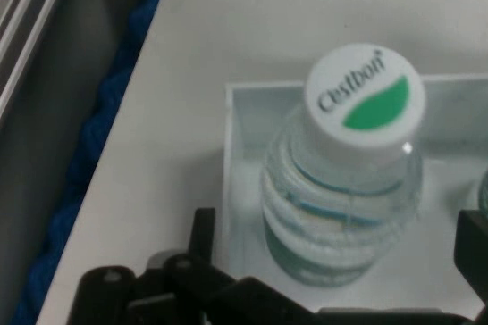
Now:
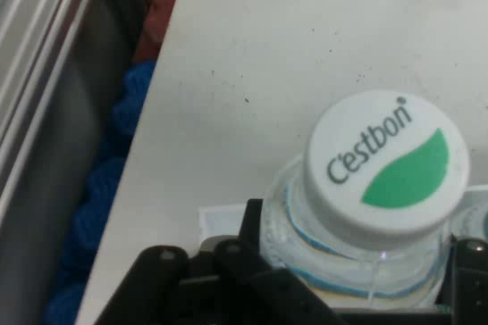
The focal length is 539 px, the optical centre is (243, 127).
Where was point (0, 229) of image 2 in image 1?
[0, 121]
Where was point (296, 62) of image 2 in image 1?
out of view
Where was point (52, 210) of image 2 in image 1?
[61, 116]
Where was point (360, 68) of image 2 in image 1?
out of view
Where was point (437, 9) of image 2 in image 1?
out of view
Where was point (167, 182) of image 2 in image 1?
[189, 72]
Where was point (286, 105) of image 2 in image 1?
out of view
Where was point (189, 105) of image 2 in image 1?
out of view
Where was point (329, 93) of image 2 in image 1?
out of view
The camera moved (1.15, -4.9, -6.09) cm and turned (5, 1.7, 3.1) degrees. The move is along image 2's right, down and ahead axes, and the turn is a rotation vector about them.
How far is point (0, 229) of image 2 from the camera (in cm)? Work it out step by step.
In image 1: (0, 121)
Lens distortion: small
Corrected for the turn = (0, 121) rotated by (-5, -1.7, -3.1) degrees = (-19, 182)
Disparity in y = 182 − 229 = -47 px
Pixels from centre = 182 − 127 = 55 px
Depth = (focal length × move down − pixels from centre × move ahead) / disparity = (539 × (-4.9) − 55 × (-6.09)) / (-47) = (-2641.1 − (-334.95)) / (-47) = -2306.15 / (-47) = 49.1 cm
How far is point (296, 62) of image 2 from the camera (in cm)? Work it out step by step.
In image 1: out of view, so can't triangulate
Depth by eye ≈ 49.4 cm
